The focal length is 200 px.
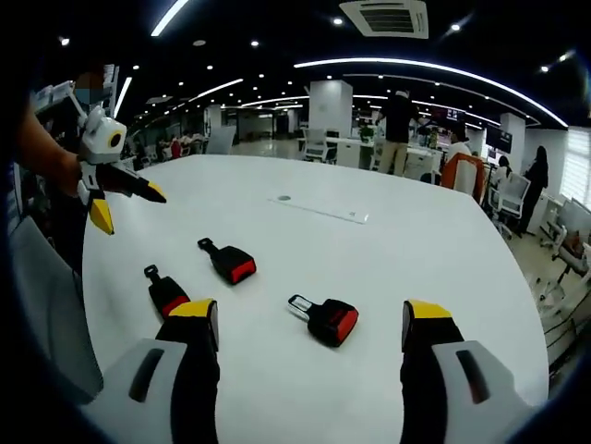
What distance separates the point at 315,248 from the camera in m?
0.37

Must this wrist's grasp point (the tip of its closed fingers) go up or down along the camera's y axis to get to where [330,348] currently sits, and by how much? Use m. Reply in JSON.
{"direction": "down", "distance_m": 0.087}

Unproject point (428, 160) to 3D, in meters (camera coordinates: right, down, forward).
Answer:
(2.020, -0.891, 2.530)

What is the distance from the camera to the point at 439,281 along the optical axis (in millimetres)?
266

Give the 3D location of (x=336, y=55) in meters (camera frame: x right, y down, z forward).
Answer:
(0.765, -3.531, 3.133)

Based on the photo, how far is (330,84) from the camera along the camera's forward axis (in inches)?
162.14

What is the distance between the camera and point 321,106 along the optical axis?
4387mm

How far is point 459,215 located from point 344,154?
247.5cm

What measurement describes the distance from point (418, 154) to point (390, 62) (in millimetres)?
2424

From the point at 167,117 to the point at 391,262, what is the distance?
22.553ft

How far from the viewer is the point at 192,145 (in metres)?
3.98

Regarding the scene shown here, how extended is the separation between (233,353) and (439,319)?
0.20 m

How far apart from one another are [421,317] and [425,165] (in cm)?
324.8

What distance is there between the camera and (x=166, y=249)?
337mm

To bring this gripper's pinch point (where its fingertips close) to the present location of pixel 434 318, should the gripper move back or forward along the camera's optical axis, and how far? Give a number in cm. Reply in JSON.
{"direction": "back", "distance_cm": 2.9}

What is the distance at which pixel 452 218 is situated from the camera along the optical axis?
1.631 feet

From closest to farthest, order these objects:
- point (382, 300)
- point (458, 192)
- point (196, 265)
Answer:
point (382, 300)
point (196, 265)
point (458, 192)

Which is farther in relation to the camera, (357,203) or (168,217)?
(357,203)

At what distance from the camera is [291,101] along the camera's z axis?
5.25m

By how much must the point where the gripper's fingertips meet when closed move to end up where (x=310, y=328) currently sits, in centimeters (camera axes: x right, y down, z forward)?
(0.7, 7.0, 7.6)

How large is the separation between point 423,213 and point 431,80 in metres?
5.14

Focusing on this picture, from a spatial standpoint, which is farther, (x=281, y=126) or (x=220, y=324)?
(x=281, y=126)

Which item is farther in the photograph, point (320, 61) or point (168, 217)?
point (320, 61)

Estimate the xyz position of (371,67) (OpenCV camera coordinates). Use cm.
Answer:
(167.6, -355.4, 344.5)

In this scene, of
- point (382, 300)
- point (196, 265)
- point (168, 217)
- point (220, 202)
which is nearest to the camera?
point (382, 300)

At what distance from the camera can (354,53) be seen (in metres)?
2.94

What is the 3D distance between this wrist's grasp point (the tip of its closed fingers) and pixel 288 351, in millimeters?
105
